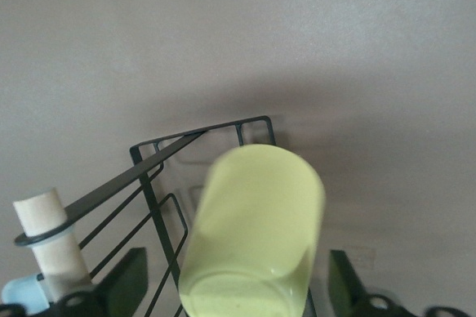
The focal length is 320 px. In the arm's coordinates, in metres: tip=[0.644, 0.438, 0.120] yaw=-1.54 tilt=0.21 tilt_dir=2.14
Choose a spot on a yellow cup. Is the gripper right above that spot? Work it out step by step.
Yellow cup: pixel (251, 230)
Where the gripper would land: (240, 257)
Offset right in the image ≈ 0.008 m
Offset up in the image ≈ 0.020 m
Image right, in the arm's axes = (cos(yaw), sin(yaw)) = (cos(-1.54), sin(-1.54)) = (0.031, -1.000)
Image up, in the arm's axes = (-sin(yaw), cos(yaw)) = (1.000, 0.031)
Move = offset right × image right + offset up × image up = 0.008 × (0.031, -1.000) + 0.020 × (1.000, 0.031) = (0.020, -0.007) m
Goal = tip + move = (0.644, 0.438) + (0.020, -0.007) = (0.664, 0.431) m
Length of the move = √(0.020² + (-0.007)²) = 0.021 m
Lined up (within 0.02 m)? 0.021 ≥ 0.02, so no
